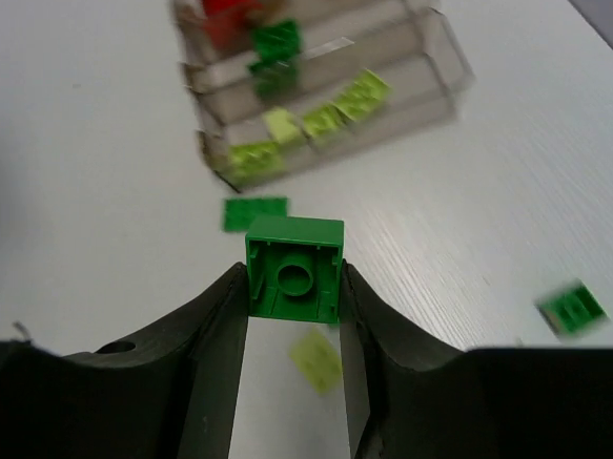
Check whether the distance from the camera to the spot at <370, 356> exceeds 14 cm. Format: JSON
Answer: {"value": false}
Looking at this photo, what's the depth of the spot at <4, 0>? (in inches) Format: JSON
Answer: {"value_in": 21.1}
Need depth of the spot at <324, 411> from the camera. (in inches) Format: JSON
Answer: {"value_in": 13.6}
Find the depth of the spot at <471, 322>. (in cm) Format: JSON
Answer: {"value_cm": 34.1}
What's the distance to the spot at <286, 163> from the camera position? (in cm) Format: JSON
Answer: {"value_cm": 38.8}
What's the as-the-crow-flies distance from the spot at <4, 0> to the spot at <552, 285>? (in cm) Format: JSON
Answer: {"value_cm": 71.9}
